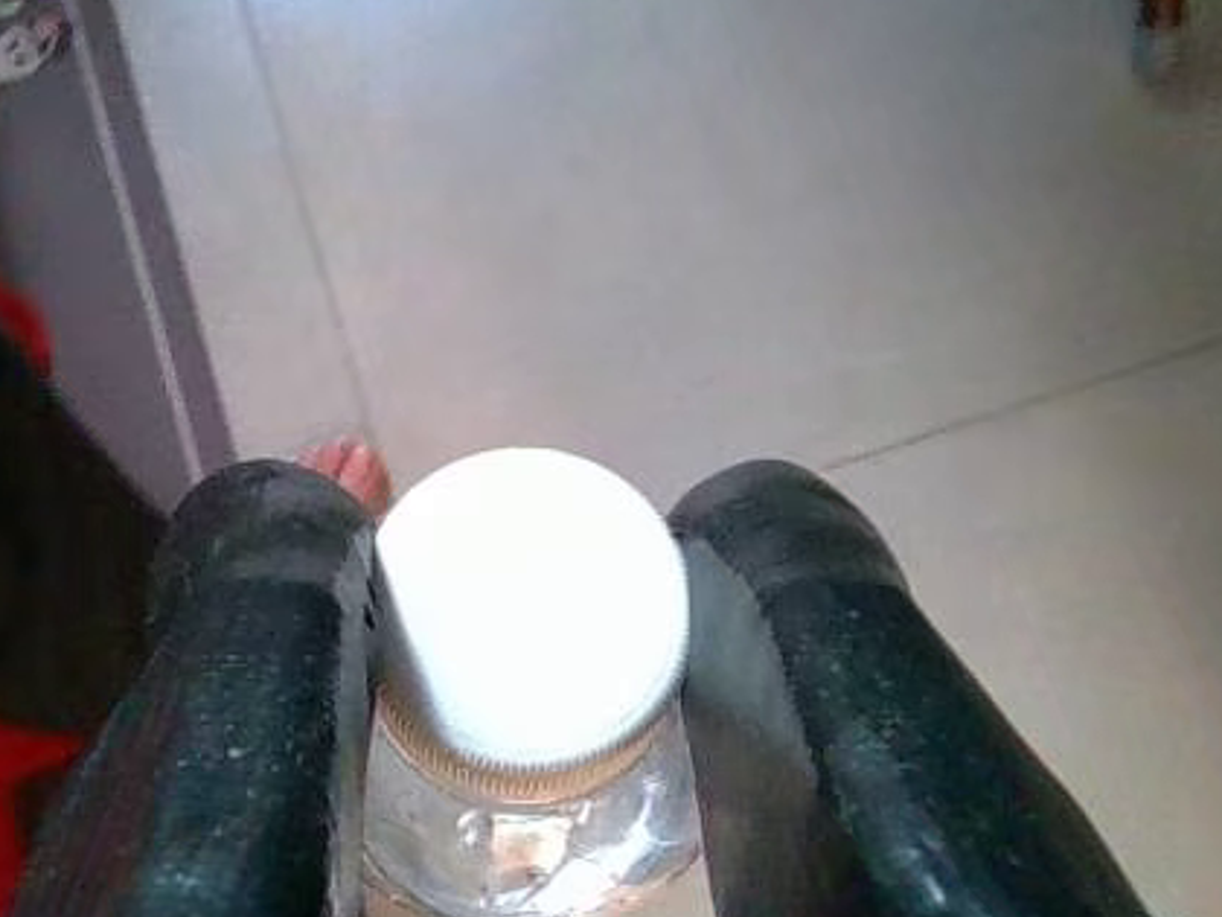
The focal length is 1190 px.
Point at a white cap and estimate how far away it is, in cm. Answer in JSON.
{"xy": [533, 577], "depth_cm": 9.0}
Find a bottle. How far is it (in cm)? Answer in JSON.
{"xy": [533, 804], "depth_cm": 9.2}
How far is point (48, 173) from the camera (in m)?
0.820
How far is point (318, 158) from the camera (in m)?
0.765
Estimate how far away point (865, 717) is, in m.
0.063
